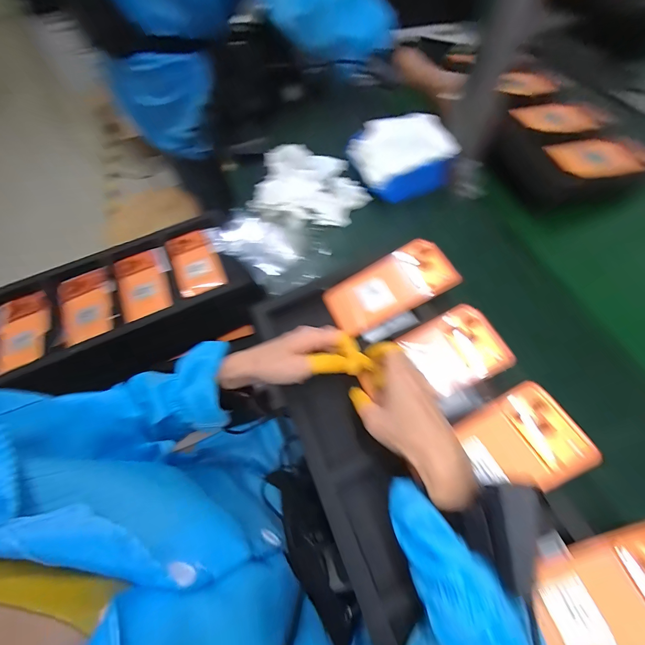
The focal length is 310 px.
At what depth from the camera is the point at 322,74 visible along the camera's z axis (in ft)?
2.185

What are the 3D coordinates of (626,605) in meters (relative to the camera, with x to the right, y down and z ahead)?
(0.245, 0.228, 0.253)

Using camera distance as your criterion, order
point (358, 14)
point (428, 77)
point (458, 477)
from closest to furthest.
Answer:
point (458, 477) → point (428, 77) → point (358, 14)

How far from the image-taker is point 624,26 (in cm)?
75.4

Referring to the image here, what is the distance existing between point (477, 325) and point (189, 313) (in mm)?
451

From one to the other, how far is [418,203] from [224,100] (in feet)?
1.569

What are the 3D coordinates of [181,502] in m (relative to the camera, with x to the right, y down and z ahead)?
(-0.113, 0.145, 0.253)

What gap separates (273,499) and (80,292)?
19.94 inches

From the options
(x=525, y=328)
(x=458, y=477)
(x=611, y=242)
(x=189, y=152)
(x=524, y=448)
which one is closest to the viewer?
(x=458, y=477)

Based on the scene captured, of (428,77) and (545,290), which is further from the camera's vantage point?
(545,290)

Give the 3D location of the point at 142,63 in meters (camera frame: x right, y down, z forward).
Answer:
(-0.391, -0.563, 0.682)

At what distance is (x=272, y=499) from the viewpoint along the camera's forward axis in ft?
1.327

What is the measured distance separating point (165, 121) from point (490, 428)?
961 mm

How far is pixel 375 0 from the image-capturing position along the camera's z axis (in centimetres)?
53.1

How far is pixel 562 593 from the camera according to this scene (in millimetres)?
265

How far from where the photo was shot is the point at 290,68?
614mm

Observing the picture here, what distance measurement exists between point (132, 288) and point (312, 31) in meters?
0.545

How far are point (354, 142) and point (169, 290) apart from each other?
435mm

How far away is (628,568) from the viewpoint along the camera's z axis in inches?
10.23

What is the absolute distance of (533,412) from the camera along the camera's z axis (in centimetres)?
32.2

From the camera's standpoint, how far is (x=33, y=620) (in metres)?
0.152

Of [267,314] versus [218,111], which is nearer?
[267,314]

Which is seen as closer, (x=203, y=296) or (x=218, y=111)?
(x=203, y=296)
